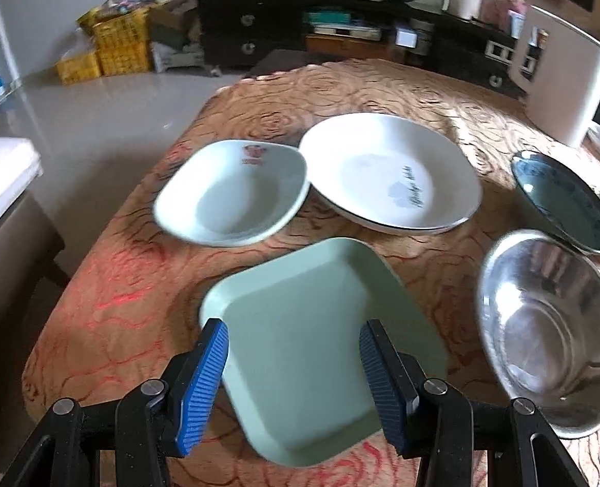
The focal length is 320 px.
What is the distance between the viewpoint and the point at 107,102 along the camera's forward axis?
1.37 m

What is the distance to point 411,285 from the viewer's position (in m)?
0.23

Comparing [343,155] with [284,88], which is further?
[284,88]

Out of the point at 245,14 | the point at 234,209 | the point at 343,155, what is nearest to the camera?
the point at 234,209

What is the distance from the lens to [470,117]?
419 millimetres

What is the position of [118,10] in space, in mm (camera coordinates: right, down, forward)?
(-1058, -1386, 1251)

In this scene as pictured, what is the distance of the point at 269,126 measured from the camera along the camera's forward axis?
14.29 inches

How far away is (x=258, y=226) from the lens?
9.58 inches

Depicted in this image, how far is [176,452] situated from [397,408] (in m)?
0.06

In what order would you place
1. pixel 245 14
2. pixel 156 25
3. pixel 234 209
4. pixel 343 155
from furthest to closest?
pixel 156 25 → pixel 245 14 → pixel 343 155 → pixel 234 209

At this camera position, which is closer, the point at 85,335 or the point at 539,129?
the point at 85,335

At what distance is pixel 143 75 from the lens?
5.081 feet

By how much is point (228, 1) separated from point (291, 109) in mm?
1136

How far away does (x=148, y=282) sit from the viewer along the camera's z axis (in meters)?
0.23

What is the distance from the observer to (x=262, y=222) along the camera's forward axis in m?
0.25

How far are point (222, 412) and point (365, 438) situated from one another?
86mm

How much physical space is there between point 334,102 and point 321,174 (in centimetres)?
19.3

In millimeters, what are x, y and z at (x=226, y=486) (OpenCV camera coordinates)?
(-42, 142, 141)

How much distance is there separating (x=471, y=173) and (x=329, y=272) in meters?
0.18

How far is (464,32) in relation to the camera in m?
0.94

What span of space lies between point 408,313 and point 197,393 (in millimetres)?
162

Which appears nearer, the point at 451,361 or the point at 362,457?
the point at 362,457

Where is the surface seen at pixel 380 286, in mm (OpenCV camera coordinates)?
(58, 31, 222)
